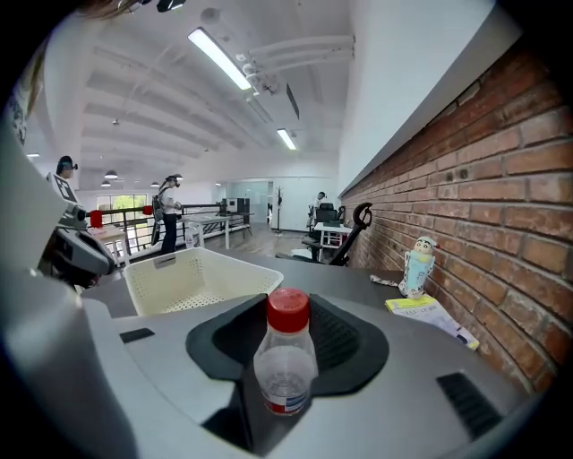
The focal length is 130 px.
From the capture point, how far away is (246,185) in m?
5.39

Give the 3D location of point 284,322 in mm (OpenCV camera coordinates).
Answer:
(-3, 65, 82)

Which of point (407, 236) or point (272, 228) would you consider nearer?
point (407, 236)

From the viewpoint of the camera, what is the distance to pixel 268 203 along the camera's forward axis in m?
5.40

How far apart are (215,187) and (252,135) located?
2.58 m

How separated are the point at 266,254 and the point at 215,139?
188.94 inches

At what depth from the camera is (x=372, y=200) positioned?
4.069ft

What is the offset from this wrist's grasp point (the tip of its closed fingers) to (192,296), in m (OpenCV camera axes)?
(-0.315, 0.177, 0.264)

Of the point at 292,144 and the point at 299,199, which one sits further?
the point at 299,199

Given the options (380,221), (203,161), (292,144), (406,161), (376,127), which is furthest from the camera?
(203,161)

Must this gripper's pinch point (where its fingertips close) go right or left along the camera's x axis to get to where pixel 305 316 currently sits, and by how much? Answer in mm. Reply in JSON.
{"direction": "right", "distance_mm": 19}

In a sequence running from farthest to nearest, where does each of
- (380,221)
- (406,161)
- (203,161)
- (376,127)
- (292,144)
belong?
(203,161) > (292,144) > (380,221) > (376,127) > (406,161)

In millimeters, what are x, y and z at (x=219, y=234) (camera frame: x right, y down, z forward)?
(-2386, 222, 4395)

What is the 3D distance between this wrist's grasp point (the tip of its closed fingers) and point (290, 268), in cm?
52.9

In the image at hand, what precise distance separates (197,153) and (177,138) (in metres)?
1.12

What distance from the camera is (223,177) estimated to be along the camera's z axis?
5.11 metres

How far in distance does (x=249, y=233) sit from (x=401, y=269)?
4.72 meters

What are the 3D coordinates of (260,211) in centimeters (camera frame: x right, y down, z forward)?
(-113.6, -70.0, 548.8)

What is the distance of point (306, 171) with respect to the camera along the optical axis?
4768 millimetres

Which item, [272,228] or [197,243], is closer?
[197,243]

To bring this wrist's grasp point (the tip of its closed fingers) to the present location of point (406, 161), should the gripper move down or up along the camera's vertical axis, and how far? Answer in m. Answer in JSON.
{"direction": "up", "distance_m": 0.428}

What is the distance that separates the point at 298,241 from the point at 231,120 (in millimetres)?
4059

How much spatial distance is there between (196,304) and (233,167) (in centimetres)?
592.9

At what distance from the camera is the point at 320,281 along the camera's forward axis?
506mm

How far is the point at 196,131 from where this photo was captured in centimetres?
353.7

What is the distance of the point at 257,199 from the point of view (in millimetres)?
5428

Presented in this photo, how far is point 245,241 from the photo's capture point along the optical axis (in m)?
3.79
